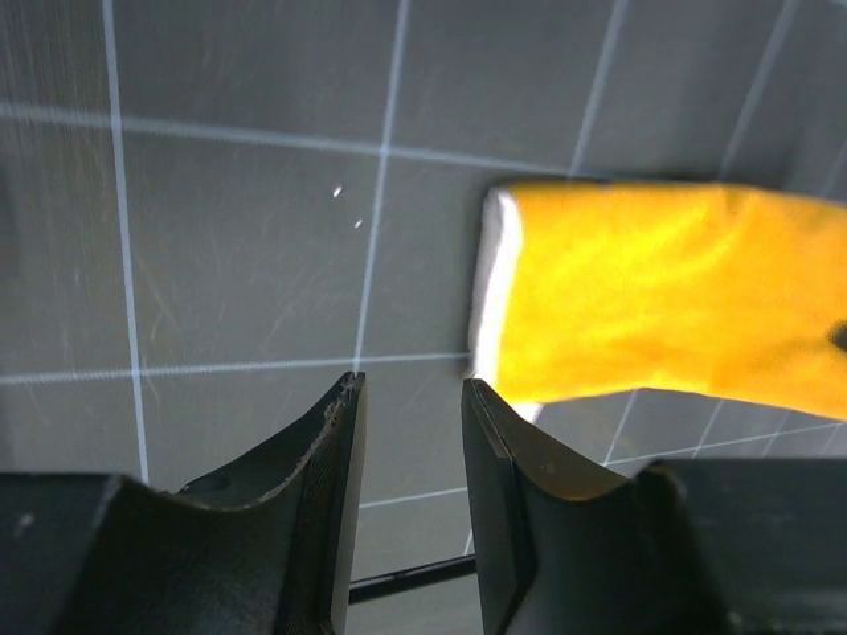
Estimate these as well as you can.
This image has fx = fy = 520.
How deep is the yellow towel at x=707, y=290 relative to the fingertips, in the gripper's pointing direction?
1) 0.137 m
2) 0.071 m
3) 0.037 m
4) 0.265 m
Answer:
1
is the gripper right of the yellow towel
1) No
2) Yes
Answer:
1
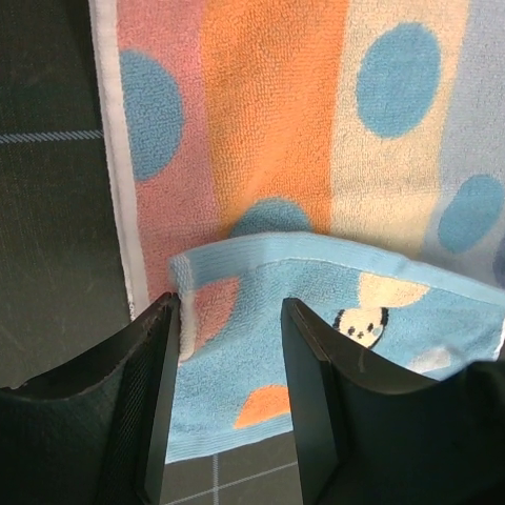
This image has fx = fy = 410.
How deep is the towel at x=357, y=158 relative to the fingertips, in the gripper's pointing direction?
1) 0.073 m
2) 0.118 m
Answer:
1
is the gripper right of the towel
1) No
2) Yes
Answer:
1
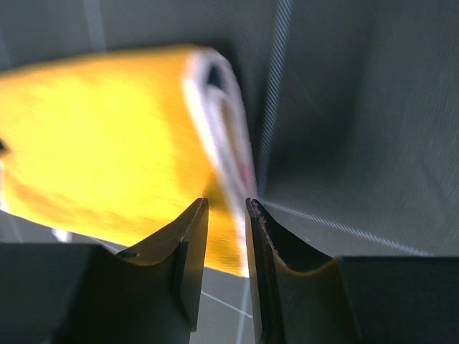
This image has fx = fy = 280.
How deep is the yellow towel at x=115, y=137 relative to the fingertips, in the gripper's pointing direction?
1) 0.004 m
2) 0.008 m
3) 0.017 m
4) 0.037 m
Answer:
4
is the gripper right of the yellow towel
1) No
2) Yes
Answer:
2
